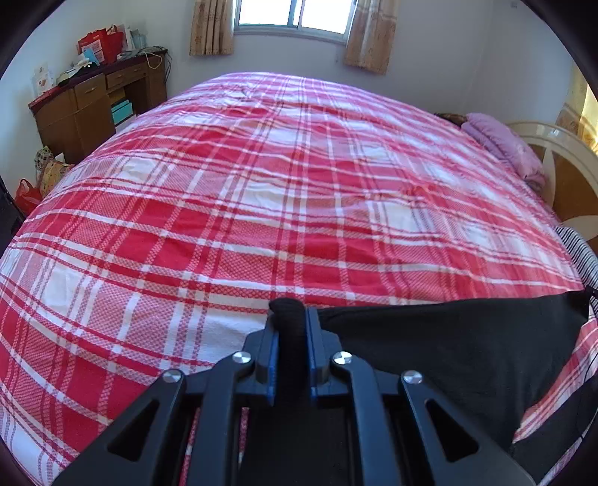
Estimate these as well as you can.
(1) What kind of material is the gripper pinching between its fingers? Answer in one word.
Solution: Fabric
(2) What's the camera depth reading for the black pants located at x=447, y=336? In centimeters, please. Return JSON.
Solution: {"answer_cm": 14.6}
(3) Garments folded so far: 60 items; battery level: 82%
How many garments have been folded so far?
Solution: 60 items
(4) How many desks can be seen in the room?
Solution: There is one desk, in the far left corner.
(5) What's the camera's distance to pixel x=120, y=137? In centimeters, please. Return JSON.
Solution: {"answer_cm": 27.7}
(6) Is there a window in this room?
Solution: Yes, there is a window on the far wall.
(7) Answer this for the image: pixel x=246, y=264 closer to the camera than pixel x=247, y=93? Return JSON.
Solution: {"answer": true}
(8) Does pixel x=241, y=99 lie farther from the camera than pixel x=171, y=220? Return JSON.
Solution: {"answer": true}
